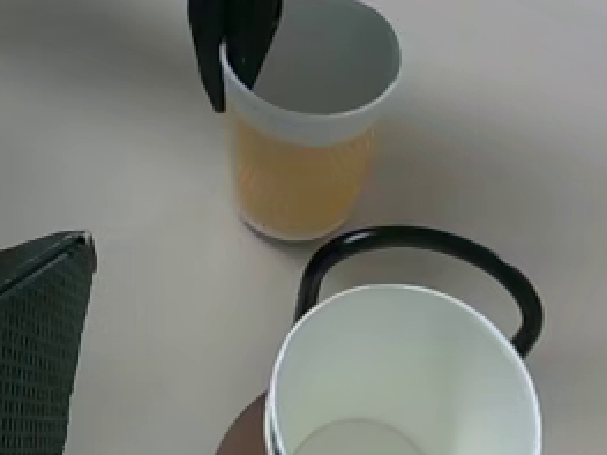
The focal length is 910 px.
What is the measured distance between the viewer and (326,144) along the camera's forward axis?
334mm

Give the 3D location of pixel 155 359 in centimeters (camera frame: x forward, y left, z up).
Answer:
(36.1, 5.7, -5.1)

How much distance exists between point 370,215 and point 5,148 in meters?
0.164

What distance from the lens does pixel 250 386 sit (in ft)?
1.174

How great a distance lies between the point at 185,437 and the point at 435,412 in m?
0.094

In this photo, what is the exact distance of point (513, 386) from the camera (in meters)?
0.258

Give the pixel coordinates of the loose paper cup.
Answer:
(312,116)

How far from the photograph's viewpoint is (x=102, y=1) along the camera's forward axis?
1.508 feet

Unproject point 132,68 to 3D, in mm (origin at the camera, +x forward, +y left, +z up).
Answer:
(437, 82, 77)

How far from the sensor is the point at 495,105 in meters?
0.439

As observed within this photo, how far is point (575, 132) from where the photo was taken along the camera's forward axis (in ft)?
1.429

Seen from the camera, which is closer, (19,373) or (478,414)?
(19,373)

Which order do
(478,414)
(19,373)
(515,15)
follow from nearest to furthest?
1. (19,373)
2. (478,414)
3. (515,15)

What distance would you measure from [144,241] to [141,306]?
0.030 metres

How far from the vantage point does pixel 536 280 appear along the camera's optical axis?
0.388 meters

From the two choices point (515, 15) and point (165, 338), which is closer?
point (165, 338)

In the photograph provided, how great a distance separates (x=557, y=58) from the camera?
18.21 inches
